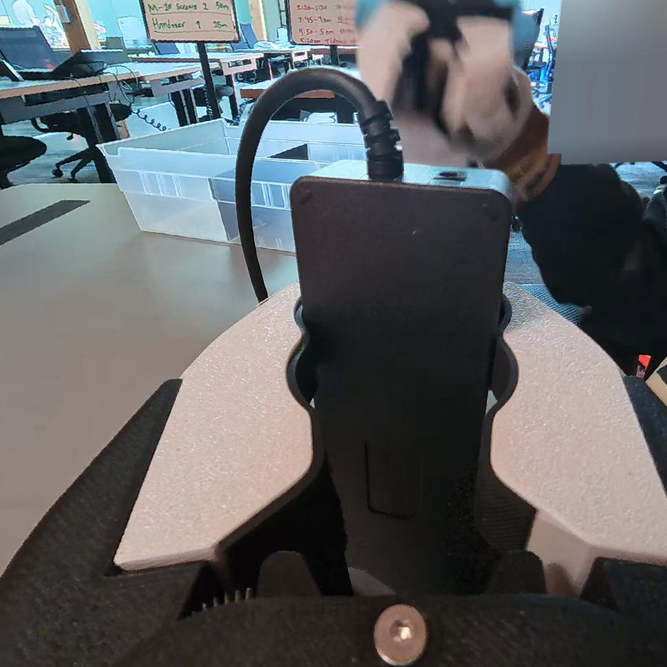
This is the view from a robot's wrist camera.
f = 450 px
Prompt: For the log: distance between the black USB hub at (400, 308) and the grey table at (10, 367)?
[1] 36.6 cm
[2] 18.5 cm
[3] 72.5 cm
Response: 1

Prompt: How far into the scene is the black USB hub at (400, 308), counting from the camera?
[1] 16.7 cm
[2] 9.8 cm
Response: 2

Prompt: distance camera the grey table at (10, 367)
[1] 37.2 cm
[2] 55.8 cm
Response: 1

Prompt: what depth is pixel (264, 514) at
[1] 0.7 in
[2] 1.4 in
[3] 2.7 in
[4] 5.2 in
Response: 3

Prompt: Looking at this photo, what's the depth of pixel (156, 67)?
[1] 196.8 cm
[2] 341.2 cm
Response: 2

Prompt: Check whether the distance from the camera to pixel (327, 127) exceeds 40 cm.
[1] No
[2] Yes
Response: 2

